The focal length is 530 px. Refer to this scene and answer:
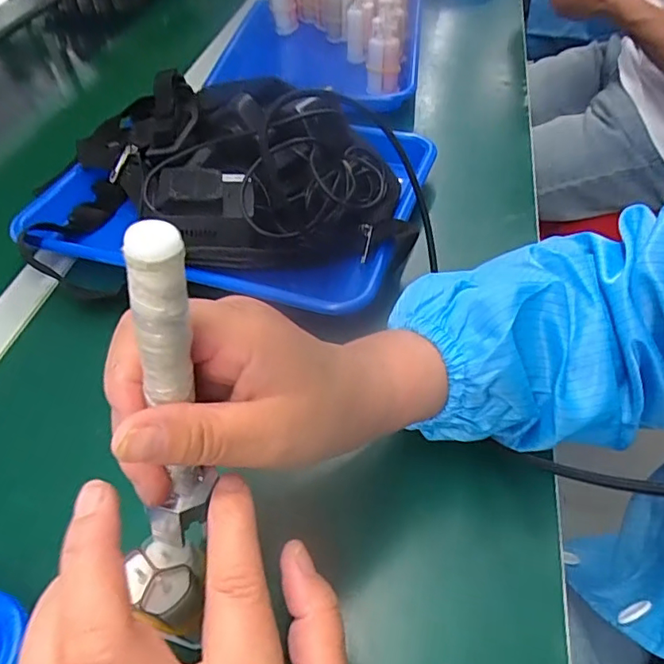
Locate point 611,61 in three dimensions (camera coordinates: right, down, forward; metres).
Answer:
(0.489, -0.472, 0.934)

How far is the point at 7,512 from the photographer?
31.8cm

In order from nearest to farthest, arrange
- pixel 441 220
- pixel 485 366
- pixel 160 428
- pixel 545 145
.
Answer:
pixel 160 428, pixel 485 366, pixel 441 220, pixel 545 145

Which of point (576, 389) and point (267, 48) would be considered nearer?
point (576, 389)

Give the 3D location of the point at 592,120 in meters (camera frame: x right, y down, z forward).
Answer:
(0.412, -0.334, 0.844)

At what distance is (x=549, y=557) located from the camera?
287mm

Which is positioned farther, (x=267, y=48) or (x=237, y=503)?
(x=267, y=48)

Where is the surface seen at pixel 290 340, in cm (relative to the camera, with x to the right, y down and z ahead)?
(-1.6, 0.3, 20.9)

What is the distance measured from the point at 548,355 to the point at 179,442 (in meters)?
0.203

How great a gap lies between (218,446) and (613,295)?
232 mm

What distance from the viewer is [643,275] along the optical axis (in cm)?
28.4

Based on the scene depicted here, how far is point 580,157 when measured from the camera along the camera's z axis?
0.827 meters

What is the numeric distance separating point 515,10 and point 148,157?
643mm

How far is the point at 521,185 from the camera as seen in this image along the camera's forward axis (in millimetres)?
511

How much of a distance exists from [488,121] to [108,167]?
412mm

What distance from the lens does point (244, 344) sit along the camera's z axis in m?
0.195

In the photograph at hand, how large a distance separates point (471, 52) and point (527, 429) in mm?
672

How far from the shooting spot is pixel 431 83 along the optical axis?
2.170ft

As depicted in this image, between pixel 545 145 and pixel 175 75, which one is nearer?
pixel 175 75

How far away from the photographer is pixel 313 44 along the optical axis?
0.768 m

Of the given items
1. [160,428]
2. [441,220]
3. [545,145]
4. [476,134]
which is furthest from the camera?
[545,145]

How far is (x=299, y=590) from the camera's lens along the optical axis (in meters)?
0.205

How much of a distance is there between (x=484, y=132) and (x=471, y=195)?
4.92 inches
